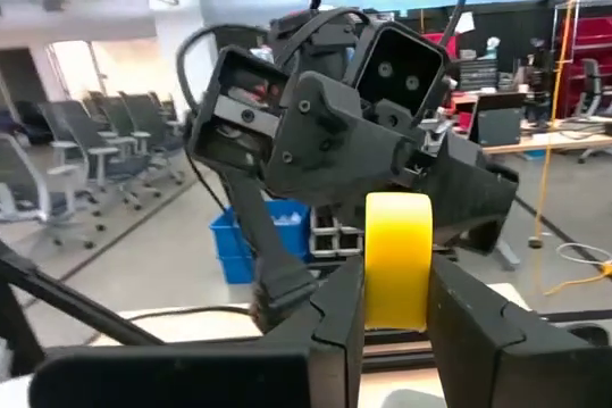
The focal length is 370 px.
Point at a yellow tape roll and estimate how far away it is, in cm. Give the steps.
Pixel: (399, 225)
Edges: (398, 193), (398, 327)
Size in pixels = 327 - 193 = 134 px
True size ≈ 3.6 cm
Depth = focal length × true size / size in pixels = 370 × 3.6 / 134 = 9.9 cm
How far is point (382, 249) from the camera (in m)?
0.10
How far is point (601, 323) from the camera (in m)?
1.77
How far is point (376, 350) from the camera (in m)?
0.54
